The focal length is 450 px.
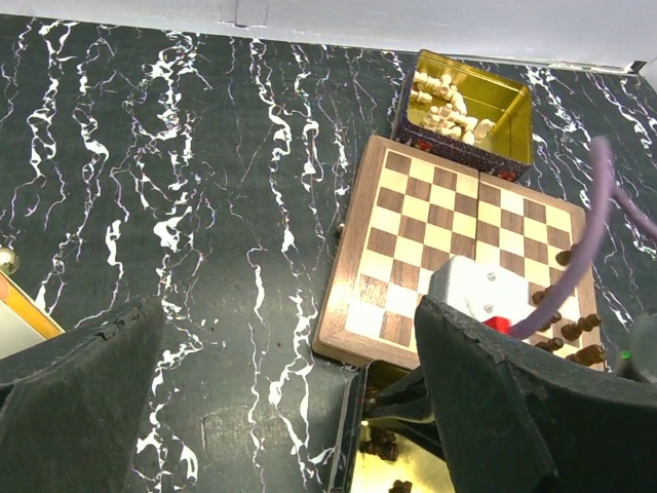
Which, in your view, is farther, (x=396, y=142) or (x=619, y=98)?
(x=619, y=98)

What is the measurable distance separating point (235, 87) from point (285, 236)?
23.9 cm

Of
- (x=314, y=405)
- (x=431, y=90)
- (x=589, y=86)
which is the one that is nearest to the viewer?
(x=314, y=405)

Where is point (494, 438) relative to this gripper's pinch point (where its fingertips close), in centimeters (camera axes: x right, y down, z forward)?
(4.8, 2.1, -5.5)

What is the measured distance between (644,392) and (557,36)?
0.88 metres

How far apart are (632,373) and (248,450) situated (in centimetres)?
27.7

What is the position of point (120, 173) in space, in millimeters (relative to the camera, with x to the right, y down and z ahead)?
(-226, -80, 467)

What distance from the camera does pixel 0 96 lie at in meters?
0.48

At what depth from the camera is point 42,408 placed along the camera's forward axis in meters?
0.07

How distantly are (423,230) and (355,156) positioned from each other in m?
0.14

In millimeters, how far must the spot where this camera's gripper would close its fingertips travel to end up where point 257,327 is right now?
278

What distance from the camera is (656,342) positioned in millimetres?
197

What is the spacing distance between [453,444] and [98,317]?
1.169ft

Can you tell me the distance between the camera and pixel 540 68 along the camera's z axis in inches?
31.34

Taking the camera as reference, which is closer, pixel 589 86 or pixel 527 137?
pixel 527 137

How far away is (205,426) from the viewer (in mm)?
358

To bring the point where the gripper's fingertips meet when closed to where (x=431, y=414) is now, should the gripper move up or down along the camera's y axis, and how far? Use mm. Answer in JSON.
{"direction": "down", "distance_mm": 85}

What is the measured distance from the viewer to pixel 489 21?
734 millimetres

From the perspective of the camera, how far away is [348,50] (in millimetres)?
689

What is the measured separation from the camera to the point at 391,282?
0.45 metres

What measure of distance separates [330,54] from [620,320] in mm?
520

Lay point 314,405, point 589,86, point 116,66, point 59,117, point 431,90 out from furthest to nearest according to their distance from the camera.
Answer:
1. point 589,86
2. point 431,90
3. point 116,66
4. point 59,117
5. point 314,405

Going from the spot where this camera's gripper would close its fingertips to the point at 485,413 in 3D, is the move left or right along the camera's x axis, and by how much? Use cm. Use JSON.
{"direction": "right", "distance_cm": 4.8}

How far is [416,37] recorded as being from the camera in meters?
0.73

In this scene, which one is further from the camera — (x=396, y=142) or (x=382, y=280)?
(x=396, y=142)

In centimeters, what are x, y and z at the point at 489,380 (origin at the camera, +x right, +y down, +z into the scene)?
(3.4, 2.9, 9.7)

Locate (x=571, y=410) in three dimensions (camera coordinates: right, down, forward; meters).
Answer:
(0.037, 0.025, 0.069)
